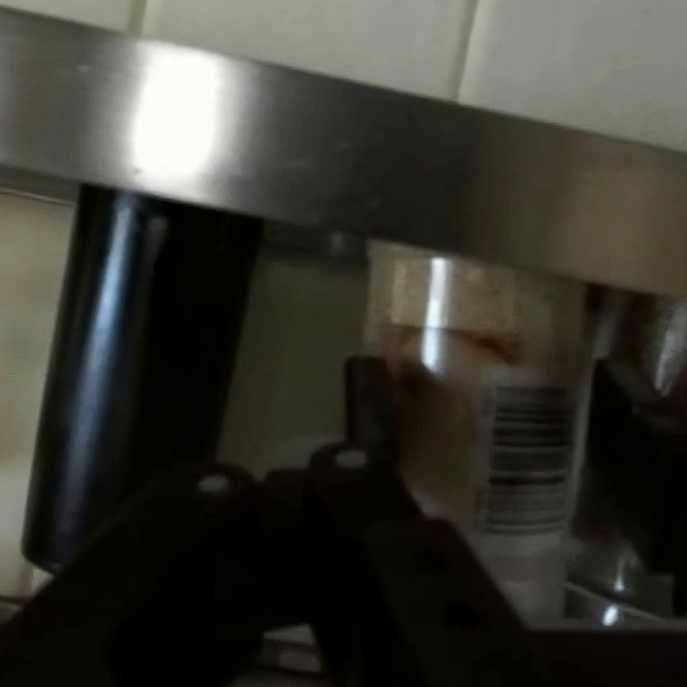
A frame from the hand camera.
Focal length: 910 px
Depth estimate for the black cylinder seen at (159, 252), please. The depth is 18 cm.
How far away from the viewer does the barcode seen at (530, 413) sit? It's roughly 17 cm from the lens.
